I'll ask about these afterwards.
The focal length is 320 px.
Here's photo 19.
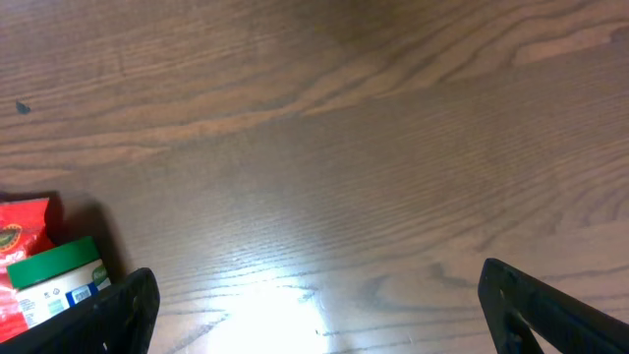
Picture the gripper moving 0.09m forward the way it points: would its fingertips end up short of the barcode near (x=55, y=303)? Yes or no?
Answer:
yes
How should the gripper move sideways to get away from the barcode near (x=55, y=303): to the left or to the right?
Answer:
right
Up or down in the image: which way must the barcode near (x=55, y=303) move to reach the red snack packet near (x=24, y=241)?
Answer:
up
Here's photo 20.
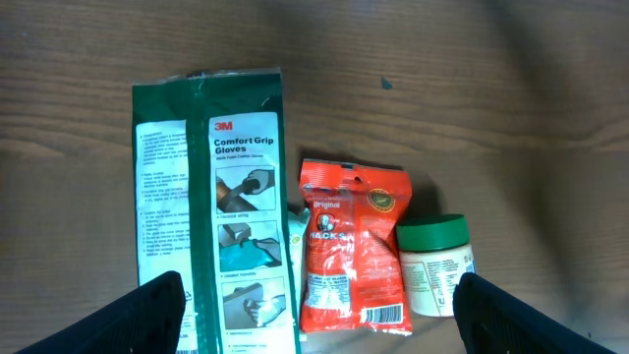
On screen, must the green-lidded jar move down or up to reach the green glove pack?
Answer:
up
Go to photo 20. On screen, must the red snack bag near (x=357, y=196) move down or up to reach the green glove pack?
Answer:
up
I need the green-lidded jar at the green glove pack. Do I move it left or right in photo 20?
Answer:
left
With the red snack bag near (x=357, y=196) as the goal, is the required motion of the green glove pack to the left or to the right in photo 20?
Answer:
right
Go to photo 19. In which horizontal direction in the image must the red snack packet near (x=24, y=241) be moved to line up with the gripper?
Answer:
right
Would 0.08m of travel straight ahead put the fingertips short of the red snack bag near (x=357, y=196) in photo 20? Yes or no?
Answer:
yes
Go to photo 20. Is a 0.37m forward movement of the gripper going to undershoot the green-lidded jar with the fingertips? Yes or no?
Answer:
no
